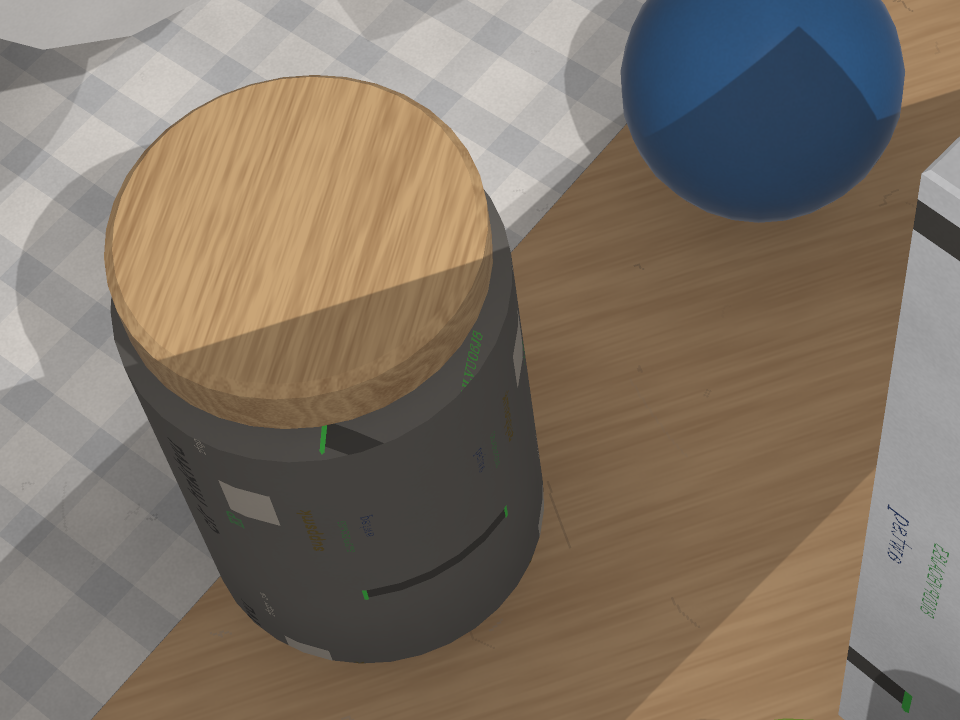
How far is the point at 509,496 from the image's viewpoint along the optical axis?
1.467ft

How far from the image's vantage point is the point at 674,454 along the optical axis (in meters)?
0.500

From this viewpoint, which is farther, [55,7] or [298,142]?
[55,7]

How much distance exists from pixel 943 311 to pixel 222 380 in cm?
13.1

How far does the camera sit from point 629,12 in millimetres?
566

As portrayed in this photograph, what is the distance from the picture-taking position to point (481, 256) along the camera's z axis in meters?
0.388

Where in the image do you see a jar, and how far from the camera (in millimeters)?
(332, 362), 377 millimeters

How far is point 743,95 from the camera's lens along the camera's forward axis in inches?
18.85

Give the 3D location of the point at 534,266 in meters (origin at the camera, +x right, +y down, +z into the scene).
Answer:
(0.013, -0.023, 0.530)

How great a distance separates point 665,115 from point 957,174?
0.206 metres

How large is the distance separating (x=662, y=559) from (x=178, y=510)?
0.114 meters

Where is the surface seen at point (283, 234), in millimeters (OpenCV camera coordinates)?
(-36, -23, 392)

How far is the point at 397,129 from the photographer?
40.2 centimetres

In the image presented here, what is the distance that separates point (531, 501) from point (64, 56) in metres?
0.198

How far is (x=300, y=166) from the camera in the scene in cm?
39.9

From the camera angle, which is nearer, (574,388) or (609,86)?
(574,388)

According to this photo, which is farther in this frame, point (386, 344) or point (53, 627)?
point (53, 627)

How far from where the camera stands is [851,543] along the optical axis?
485 mm
